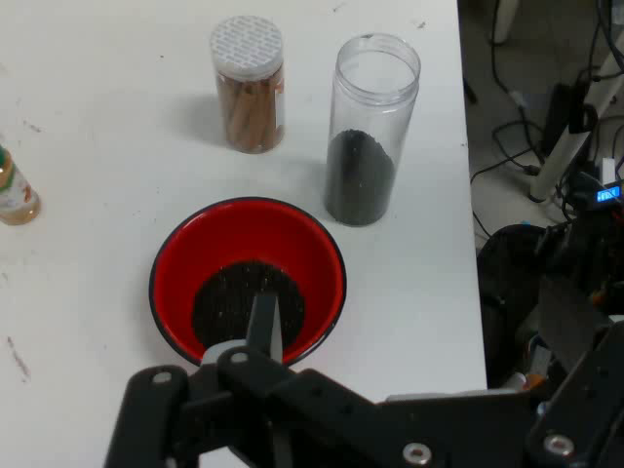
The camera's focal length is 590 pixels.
the jar at <377, 65> width, estimated	0.06 m
